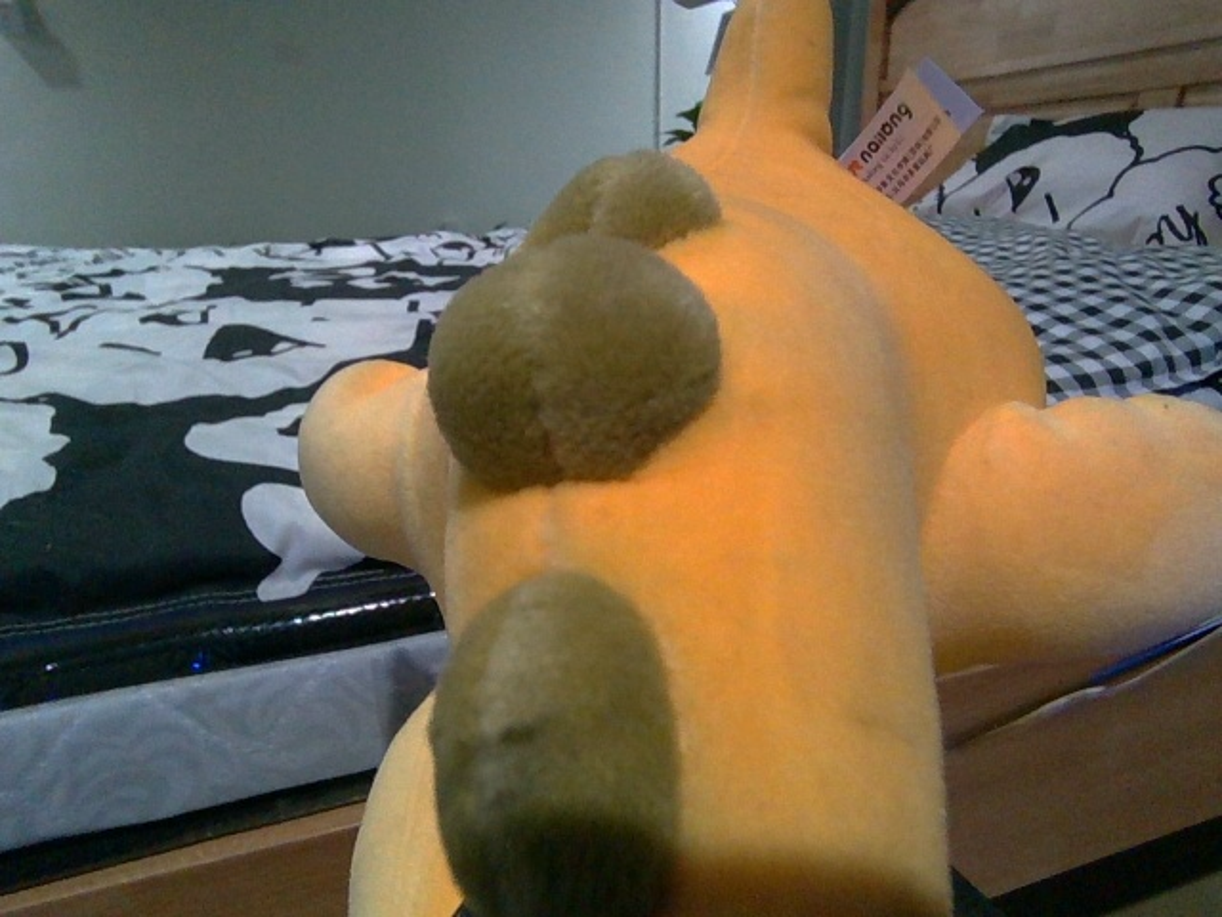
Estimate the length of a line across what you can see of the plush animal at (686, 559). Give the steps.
Real span ~ 6.2 cm
Edges: (449, 308), (944, 832)
Apparent span = sqrt((944 - 449)**2 + (832 - 308)**2) = 721 px
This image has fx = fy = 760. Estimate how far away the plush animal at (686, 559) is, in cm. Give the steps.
Depth = focal length * real span / apparent span = 760 * 6.2 / 721 = 6.5 cm
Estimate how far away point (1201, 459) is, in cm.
11.7
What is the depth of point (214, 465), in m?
0.34
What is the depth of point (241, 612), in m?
0.28
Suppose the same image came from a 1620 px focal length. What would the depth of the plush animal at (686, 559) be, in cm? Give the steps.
Depth = focal length * real span / apparent span = 1620 * 6.2 / 721 = 13.9 cm
